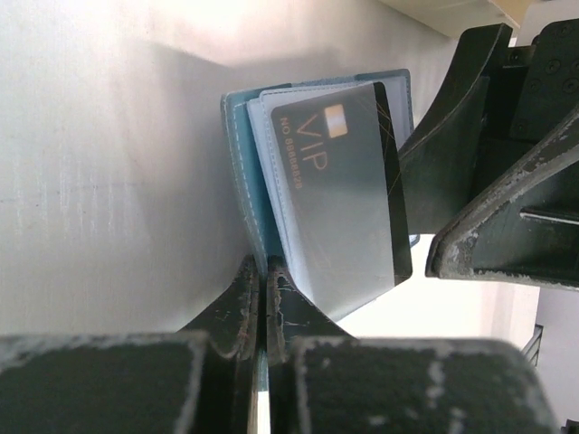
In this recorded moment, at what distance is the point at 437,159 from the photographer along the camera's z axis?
0.575 ft

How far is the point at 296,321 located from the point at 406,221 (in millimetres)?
97

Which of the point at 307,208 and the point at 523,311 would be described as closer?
the point at 307,208

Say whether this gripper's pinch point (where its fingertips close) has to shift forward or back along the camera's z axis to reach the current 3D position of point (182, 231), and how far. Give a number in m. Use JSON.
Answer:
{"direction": "back", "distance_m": 0.021}

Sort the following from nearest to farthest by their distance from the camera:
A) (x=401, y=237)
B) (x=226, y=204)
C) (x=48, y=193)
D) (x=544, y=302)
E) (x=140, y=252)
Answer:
(x=48, y=193), (x=140, y=252), (x=226, y=204), (x=401, y=237), (x=544, y=302)

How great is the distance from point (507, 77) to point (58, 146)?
0.189m

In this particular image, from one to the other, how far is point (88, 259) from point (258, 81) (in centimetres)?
8.7

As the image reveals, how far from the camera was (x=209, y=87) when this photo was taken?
0.422ft

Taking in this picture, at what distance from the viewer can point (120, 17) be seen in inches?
4.11

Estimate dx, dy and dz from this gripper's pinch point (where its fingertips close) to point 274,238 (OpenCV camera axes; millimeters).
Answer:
(5, -11, -21)

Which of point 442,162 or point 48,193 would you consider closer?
point 48,193

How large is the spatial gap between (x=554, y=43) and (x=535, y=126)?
3.4cm

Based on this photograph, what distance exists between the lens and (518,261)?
139 millimetres

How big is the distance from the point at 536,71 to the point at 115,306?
19.2cm

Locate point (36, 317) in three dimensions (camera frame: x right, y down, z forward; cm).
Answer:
(-6.6, 2.6, 9.7)

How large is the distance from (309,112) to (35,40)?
7.9 centimetres

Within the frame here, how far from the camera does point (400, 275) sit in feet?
0.550

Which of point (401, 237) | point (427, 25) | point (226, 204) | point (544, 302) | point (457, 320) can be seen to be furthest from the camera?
point (544, 302)

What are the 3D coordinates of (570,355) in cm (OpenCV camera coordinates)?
(49.5, 24.5, 70.8)

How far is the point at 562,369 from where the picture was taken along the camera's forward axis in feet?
2.357

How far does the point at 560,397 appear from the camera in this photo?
723 mm

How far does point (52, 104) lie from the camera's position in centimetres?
9.4

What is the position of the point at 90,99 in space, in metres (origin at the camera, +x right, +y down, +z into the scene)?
(-0.053, -0.031, 0.101)

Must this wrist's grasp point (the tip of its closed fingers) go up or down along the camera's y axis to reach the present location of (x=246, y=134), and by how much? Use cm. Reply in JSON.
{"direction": "up", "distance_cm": 4.3}

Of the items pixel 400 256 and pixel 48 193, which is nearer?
pixel 48 193

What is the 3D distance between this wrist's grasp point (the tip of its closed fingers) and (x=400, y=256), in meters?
0.059

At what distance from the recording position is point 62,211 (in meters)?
0.099
